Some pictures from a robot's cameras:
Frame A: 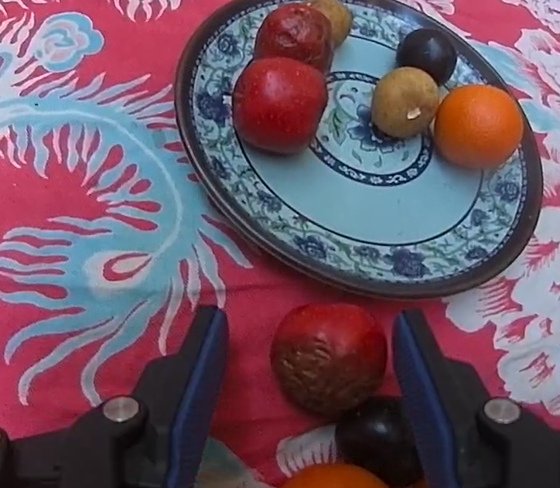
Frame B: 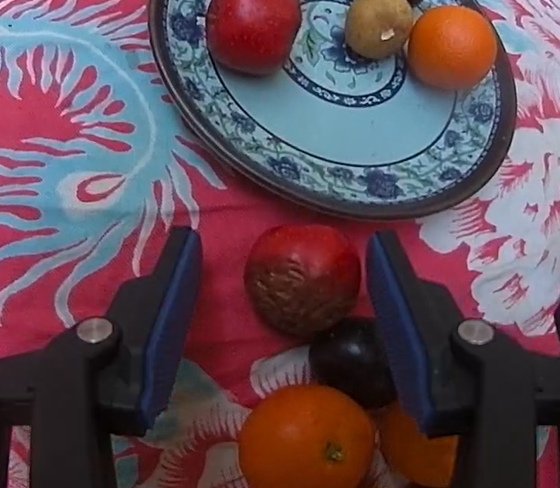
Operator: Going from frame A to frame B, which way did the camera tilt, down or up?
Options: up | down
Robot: down
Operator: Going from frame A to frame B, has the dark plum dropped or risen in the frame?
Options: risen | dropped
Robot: risen
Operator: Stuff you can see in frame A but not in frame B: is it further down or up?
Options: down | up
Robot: up
